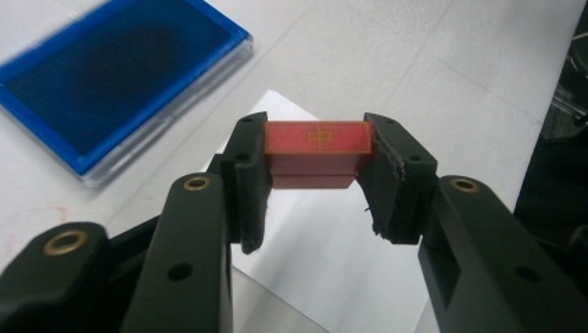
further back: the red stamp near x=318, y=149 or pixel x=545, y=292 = the red stamp near x=318, y=149
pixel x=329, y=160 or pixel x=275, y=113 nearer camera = pixel x=329, y=160
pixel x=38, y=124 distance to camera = 16 centimetres
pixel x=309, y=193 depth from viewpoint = 18 centimetres
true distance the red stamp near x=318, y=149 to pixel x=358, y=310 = 12 centimetres
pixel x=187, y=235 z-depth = 6 centimetres
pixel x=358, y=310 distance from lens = 16 centimetres
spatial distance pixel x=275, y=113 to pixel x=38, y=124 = 13 centimetres
